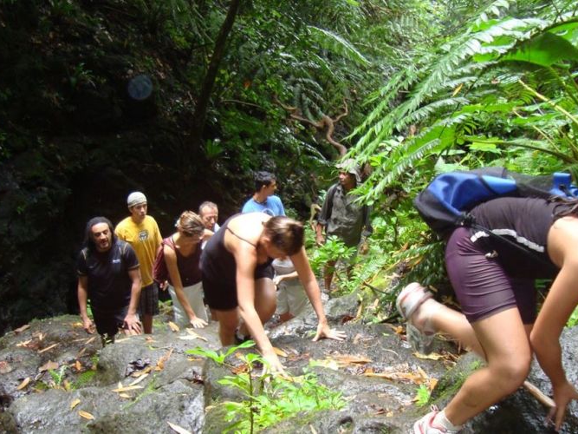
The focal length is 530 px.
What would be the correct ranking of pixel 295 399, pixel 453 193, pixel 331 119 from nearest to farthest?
pixel 453 193 < pixel 295 399 < pixel 331 119

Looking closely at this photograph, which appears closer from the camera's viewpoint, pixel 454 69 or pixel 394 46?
pixel 454 69

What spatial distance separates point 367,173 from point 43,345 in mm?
4733

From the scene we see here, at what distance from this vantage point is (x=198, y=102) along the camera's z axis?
30.6ft

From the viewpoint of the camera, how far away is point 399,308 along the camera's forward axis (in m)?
2.64

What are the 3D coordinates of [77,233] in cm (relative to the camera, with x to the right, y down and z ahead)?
(-356, 28, 911)

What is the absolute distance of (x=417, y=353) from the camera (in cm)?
414

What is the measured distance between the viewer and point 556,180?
2.31 metres

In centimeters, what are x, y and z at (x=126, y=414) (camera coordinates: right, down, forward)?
(-100, 121, 331)

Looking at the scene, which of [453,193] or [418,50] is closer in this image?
[453,193]

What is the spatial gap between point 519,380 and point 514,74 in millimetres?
2651

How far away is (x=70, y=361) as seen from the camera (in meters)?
5.95

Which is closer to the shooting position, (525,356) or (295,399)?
(525,356)

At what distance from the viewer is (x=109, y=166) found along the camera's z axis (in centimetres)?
940

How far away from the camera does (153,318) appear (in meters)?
7.55

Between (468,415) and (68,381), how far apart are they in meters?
4.62

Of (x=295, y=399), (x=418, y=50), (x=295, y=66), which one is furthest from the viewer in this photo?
(x=295, y=66)

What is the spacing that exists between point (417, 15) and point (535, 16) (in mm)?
8044

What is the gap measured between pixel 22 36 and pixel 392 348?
8026 millimetres

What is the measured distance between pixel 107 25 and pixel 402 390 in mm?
9599

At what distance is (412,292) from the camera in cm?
258

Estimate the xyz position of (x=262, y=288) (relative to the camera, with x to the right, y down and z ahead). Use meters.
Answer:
(-0.21, 0.57, 4.28)

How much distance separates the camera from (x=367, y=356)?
4.05 metres
